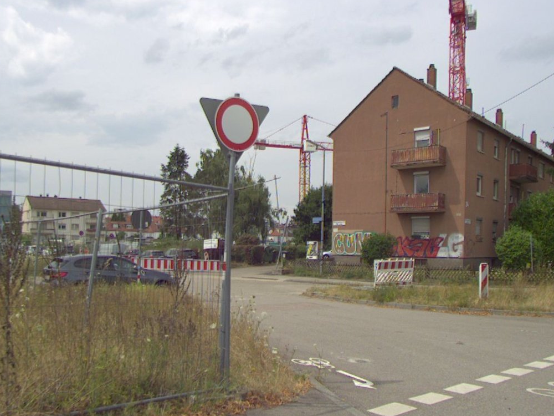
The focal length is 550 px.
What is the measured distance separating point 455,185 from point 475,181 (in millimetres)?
1351

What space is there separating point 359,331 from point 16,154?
27.2 feet

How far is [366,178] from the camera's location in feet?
128

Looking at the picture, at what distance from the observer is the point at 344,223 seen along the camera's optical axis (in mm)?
39677

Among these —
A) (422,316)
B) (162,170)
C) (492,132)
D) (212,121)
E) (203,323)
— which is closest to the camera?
(162,170)

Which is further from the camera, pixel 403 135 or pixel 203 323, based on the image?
pixel 403 135

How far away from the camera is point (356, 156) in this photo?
1552 inches

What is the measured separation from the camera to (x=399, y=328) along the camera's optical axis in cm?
1133

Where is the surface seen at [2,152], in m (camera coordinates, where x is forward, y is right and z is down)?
(3.57, -1.84, -0.36)

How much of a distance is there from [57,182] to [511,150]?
42217mm

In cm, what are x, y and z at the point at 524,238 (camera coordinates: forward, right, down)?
(3189, 1362, 166)

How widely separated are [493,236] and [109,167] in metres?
37.7

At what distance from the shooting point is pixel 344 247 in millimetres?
39544

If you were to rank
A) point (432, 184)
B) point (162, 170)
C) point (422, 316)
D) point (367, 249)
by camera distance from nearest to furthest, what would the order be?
point (162, 170) → point (422, 316) → point (367, 249) → point (432, 184)

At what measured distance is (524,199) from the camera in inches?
1460

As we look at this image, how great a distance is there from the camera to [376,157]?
126 ft

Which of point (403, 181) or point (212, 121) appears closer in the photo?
point (212, 121)

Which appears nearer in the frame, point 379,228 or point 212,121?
point 212,121

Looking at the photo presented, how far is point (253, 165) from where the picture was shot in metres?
60.9

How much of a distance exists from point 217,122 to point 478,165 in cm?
3287

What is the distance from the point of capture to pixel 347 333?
1054 cm

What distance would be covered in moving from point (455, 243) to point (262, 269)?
12499 mm

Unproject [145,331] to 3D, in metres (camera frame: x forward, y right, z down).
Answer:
(6.04, -1.49, 1.34)
